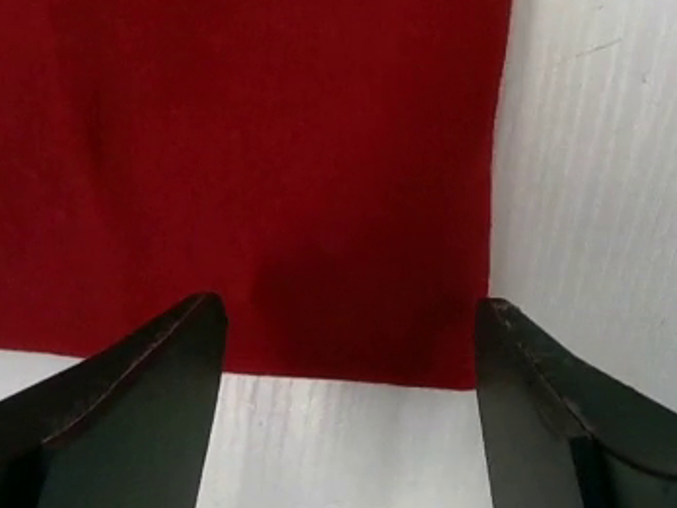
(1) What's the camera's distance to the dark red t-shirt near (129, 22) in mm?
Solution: ~169 mm.
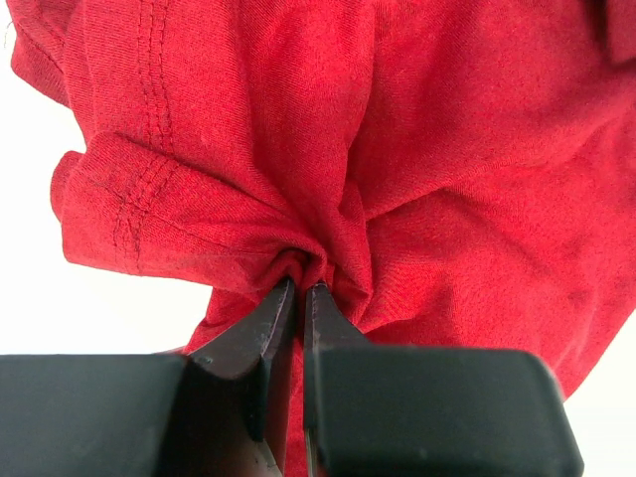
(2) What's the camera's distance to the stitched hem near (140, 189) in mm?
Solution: ~111 mm.
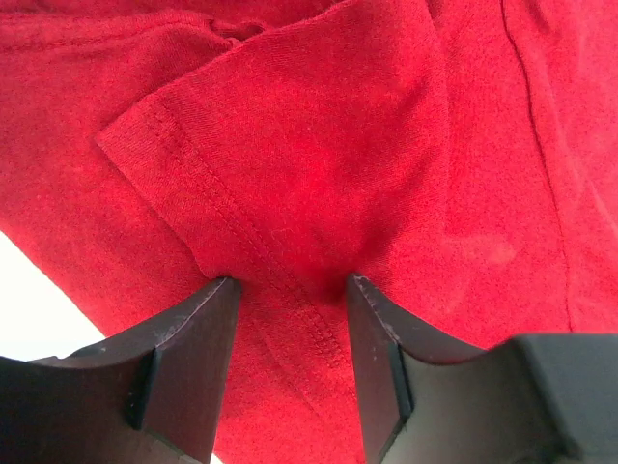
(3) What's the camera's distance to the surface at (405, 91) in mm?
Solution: ~139 mm.
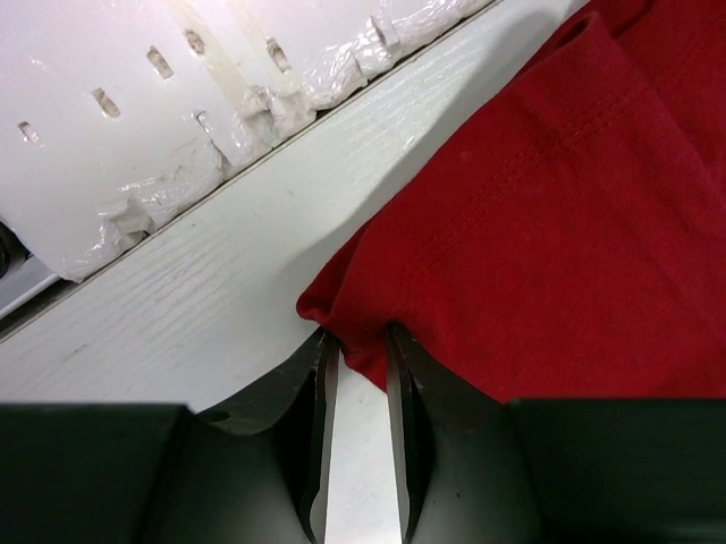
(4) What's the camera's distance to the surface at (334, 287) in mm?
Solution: ~138 mm.
